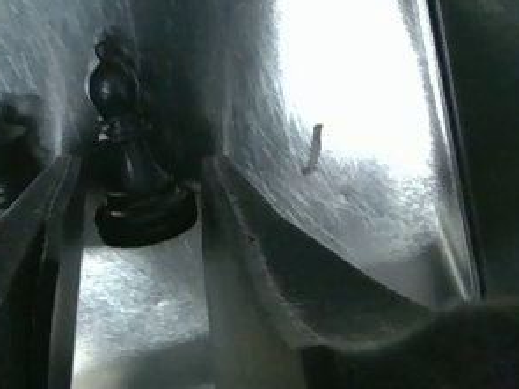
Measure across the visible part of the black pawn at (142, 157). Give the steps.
Real span ≈ 3.3 cm
Endpoints: (138, 74), (147, 245)
Span in pixels = √((147 − 138)² + (245 − 74)²) = 171 px
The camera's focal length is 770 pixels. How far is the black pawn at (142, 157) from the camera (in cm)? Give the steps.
Depth = focal length × real span ÷ span in pixels = 770 × 3.3 ÷ 171 = 14.9 cm
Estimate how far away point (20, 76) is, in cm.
14.5
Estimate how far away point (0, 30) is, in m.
0.142
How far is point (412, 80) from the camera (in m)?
0.146
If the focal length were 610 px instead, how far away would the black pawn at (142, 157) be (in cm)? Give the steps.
Depth = focal length × real span ÷ span in pixels = 610 × 3.3 ÷ 171 = 11.8 cm
